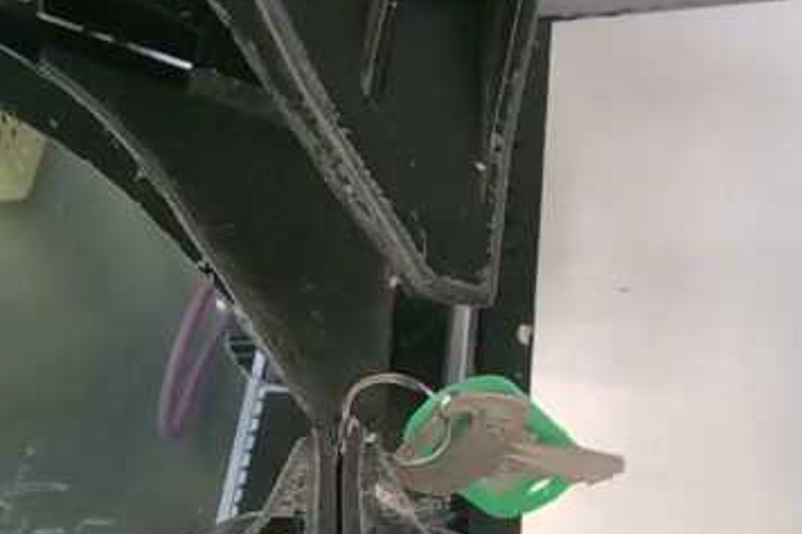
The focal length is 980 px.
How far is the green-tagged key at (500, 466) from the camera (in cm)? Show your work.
Actual size ≈ 2.1 cm
Edges: (474, 504), (540, 410)
Size in pixels = √((540 − 474)² + (504 − 410)²) = 115 px
Distance from the camera = focal length × actual size ÷ size in pixels = 980 × 2.1 ÷ 115 = 17.9 cm
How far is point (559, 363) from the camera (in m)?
0.54
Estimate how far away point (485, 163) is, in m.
0.15
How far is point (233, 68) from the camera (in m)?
0.20
